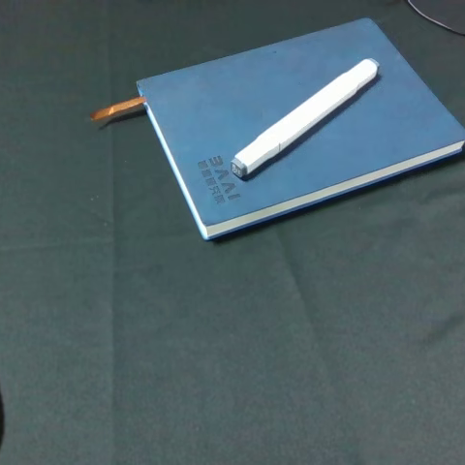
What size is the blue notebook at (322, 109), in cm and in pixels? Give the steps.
Physical size ≈ 20.7 cm
Endpoints: (169, 161), (418, 78)
Apparent size = √((418 − 169)² + (161 − 78)²) = 262 px
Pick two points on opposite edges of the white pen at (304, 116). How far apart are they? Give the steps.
Physical size ≈ 1.7 cm
Endpoints: (297, 107), (311, 126)
Apparent size = √((311 − 297)² + (126 − 107)²) = 24 px
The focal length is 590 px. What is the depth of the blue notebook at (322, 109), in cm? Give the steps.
Distance = focal length × physical size / apparent size = 590 × 20.7 / 262 = 46.6 cm
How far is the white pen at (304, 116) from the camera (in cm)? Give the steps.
Distance = focal length × physical size / apparent size = 590 × 1.7 / 24 = 41.8 cm
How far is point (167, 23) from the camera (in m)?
0.534
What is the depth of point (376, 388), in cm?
34.2
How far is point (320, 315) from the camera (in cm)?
36.9
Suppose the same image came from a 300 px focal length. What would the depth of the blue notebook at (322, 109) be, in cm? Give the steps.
Distance = focal length × physical size / apparent size = 300 × 20.7 / 262 = 23.7 cm
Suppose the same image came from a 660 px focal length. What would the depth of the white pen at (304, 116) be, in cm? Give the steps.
Distance = focal length × physical size / apparent size = 660 × 1.7 / 24 = 46.8 cm
